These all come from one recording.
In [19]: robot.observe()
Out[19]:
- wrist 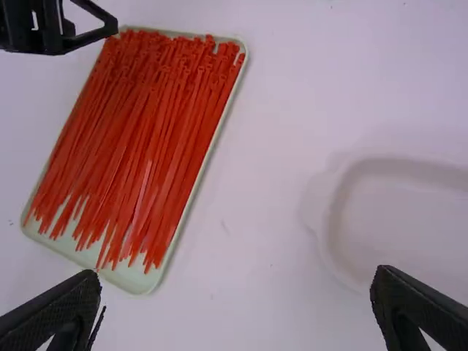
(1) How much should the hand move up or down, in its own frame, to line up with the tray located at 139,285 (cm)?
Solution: Down: 21cm.
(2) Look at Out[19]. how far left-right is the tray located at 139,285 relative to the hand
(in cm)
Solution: Left: 12cm.
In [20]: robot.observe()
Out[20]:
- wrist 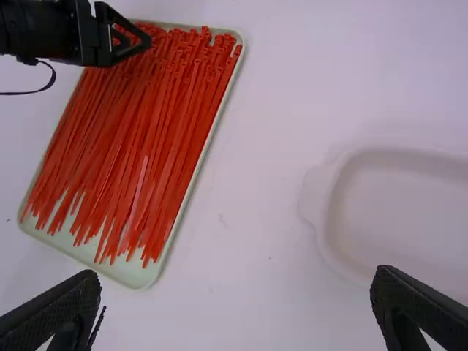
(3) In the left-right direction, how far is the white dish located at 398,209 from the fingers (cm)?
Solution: Right: 17cm.
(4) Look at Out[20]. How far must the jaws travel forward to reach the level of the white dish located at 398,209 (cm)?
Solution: ~19cm.
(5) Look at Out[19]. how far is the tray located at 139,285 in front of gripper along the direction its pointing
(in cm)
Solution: ~20cm.
